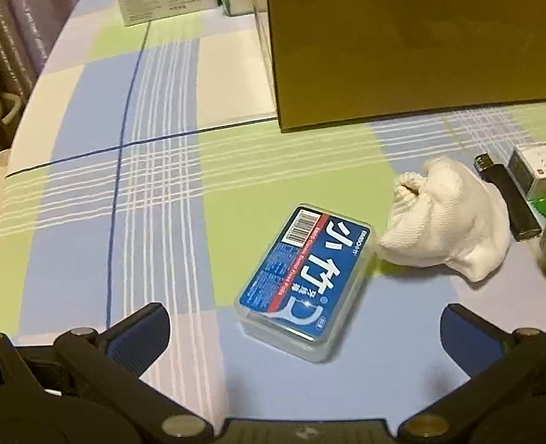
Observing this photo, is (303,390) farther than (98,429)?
Yes

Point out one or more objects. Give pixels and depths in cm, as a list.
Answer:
- checked tablecloth (139, 142): 35.7 cm
- cardboard box (427, 47): 29.0 cm
- blue case (302, 278): 22.5 cm

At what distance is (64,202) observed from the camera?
12.70 inches

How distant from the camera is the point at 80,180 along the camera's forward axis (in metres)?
0.34

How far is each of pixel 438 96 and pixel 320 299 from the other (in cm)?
22.6

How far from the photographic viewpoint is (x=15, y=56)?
1306 millimetres

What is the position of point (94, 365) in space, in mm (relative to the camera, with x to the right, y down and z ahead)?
(-40, 31, 82)

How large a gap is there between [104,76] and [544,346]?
48.0 centimetres

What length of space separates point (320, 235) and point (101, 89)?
31.8 cm

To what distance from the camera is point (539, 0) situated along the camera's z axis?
254mm

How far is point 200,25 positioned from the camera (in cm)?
48.0

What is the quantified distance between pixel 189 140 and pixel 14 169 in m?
0.19

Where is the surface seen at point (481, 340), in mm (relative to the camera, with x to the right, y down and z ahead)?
(57, 34, 102)

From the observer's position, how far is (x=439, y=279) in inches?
9.85

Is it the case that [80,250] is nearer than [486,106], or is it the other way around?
[80,250]

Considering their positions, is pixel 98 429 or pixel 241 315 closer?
pixel 98 429

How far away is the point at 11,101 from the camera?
1.38 metres

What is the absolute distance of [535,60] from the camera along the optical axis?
0.31 m
